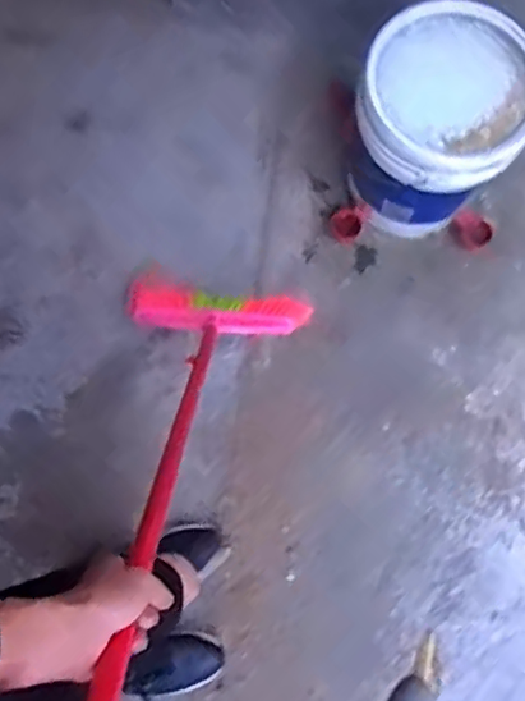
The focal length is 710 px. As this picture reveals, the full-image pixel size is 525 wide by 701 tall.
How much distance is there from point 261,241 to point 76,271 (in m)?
0.386

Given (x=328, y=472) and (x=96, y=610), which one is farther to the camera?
(x=328, y=472)

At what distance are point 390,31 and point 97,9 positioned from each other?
2.294 ft

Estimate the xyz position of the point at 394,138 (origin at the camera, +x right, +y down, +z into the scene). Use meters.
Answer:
(0.219, -0.351, 1.173)

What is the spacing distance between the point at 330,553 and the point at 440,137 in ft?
2.580

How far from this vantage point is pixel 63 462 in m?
1.372

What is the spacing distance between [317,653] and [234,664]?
156mm

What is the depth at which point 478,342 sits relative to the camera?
1.467m

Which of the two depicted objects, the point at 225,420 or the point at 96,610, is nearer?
the point at 96,610

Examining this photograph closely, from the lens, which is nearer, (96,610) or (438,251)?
(96,610)

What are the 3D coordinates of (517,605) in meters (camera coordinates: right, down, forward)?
(0.487, 0.485, 1.353)

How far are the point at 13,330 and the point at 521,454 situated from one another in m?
1.036

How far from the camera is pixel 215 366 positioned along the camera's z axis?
139.2 centimetres

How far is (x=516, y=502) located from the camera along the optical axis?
4.578 feet

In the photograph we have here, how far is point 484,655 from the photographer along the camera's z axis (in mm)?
1330

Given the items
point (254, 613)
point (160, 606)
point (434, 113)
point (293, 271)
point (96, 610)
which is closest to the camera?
point (96, 610)

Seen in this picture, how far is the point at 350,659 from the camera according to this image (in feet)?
4.368

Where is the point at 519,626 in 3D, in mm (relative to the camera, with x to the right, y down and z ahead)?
(486, 521, 1346)

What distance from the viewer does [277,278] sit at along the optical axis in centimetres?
147.8

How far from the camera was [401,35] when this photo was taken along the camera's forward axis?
1.158 m

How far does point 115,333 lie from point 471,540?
809 mm

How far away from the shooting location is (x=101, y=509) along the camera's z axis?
1359mm

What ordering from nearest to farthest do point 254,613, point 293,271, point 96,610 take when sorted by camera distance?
point 96,610 → point 254,613 → point 293,271
